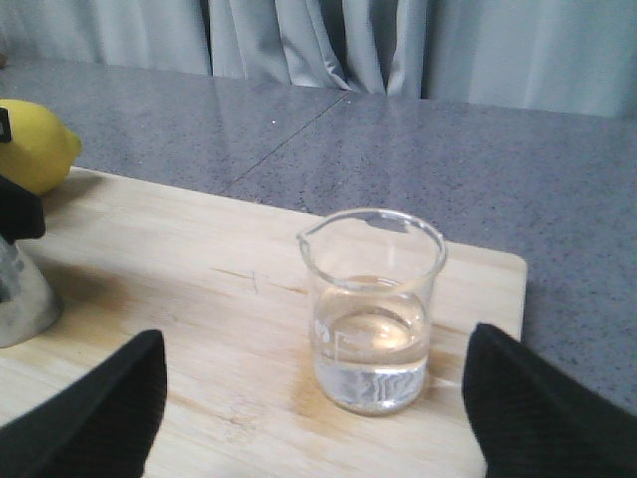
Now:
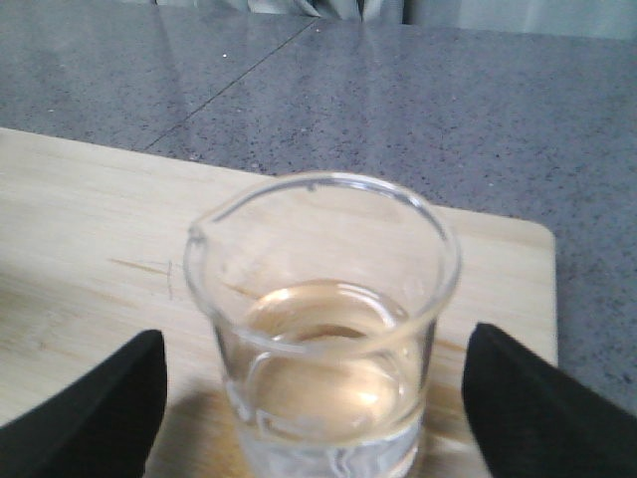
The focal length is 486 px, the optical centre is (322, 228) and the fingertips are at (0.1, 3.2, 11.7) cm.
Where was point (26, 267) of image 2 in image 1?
[154, 271]
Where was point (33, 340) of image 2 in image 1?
[169, 315]
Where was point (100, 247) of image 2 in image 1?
[203, 260]
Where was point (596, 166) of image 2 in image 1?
[570, 218]
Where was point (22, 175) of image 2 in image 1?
[137, 210]
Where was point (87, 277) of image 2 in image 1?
[197, 278]
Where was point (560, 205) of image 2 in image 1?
[539, 245]
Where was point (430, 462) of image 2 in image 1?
[431, 391]
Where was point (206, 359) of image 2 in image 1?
[285, 330]
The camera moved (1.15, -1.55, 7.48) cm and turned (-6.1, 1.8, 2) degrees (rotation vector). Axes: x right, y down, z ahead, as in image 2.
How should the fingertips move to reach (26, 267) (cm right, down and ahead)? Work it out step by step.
Match in image 1: (154, 271)
Lens distortion: small
With the camera's turn undone = (154, 271) rotated by (6.1, -1.8, -2) degrees = (138, 225)
Parallax in x = 138 - 26 = 112 px
Pixels from centre = 138 - 322 = -184 px
Depth = (focal length * move right - pixels from centre * move ahead) / parallax = (486 * 1.15 - (-184) * 7.48) / 112 = (558.9 - (-1376.32)) / 112 = 1935.22 / 112 = 17.3 cm
Right of the camera = (x - centre x) * depth / focal length = (26 - 322) * 17.3 / 486 = -10.5 cm
Down from the camera = (y - centre y) * depth / focal length = (267 - 228) * 17.3 / 486 = 1.4 cm
From the fingertips = (right, down, depth) - fingertips = (-10.5, 1.4, 17.3) - (0.1, 3.2, 11.7) = (-10.6, -1.8, 5.6) cm
Would the fingertips close on that exact spot? no
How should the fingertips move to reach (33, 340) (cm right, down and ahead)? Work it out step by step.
Match in image 1: (169, 315)
Lens distortion: small
With the camera's turn undone = (169, 315) rotated by (6.1, -1.8, -2) degrees = (157, 269)
Parallax in x = 157 - 33 = 124 px
Pixels from centre = 157 - 322 = -165 px
Depth = (focal length * move right - pixels from centre * move ahead) / parallax = (486 * 1.15 - (-165) * 7.48) / 124 = (558.9 - (-1234.2)) / 124 = 1793.1 / 124 = 14.5 cm
Right of the camera = (x - centre x) * depth / focal length = (33 - 322) * 14.5 / 486 = -8.6 cm
Down from the camera = (y - centre y) * depth / focal length = (340 - 228) * 14.5 / 486 = 3.3 cm
From the fingertips = (right, down, depth) - fingertips = (-8.6, 3.3, 14.5) - (0.1, 3.2, 11.7) = (-8.7, 0.1, 2.8) cm
Would the fingertips close on that exact spot? no
